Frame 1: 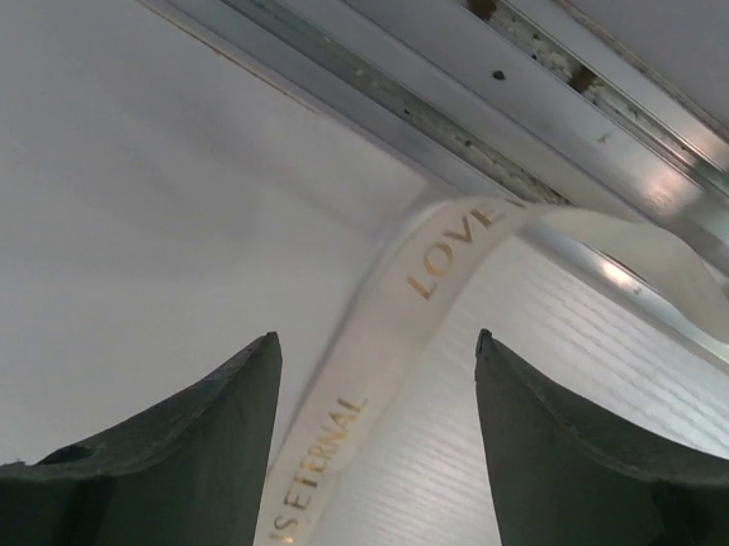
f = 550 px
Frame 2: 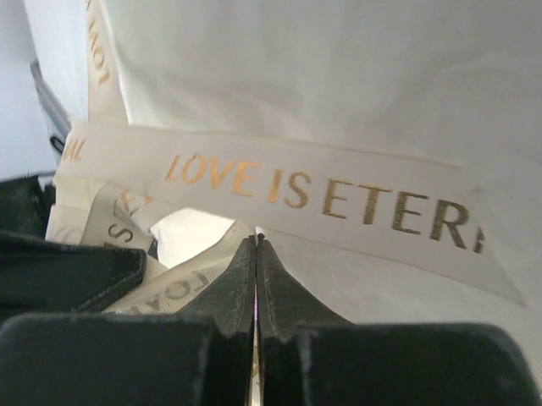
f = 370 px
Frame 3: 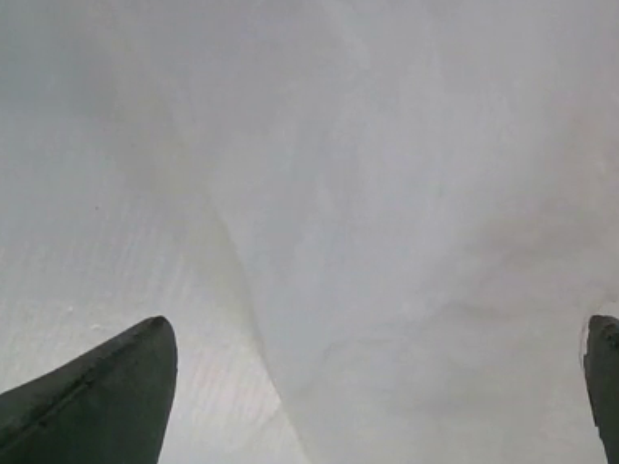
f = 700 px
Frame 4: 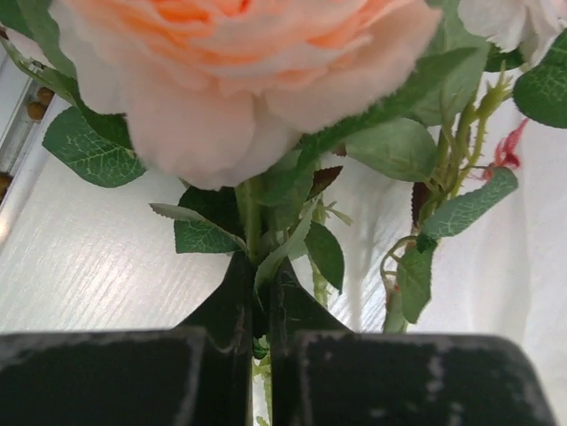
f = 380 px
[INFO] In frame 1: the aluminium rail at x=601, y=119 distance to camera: 16.3 centimeters
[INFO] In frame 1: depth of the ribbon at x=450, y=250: 17.5 centimeters
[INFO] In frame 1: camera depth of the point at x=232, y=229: 17.4 centimeters
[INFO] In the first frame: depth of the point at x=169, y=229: 17.3 centimeters
